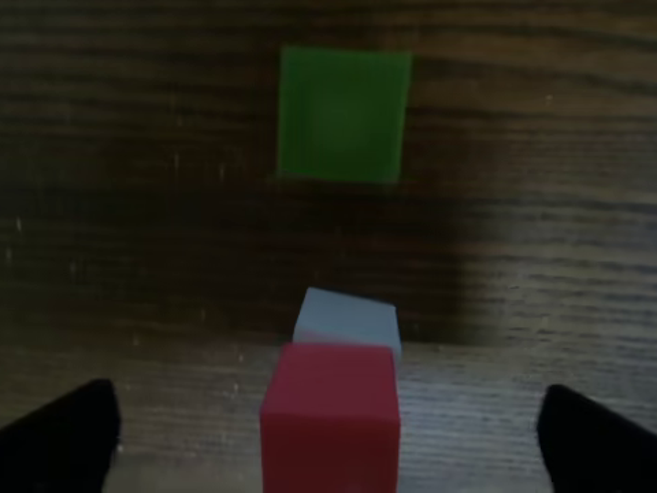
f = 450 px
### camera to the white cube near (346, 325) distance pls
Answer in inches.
4.4 in

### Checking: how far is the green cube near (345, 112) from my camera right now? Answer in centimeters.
9.1 cm

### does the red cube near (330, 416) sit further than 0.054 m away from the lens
Yes

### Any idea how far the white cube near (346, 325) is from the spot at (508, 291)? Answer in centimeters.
4.8 cm

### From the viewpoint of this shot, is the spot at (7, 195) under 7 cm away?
No

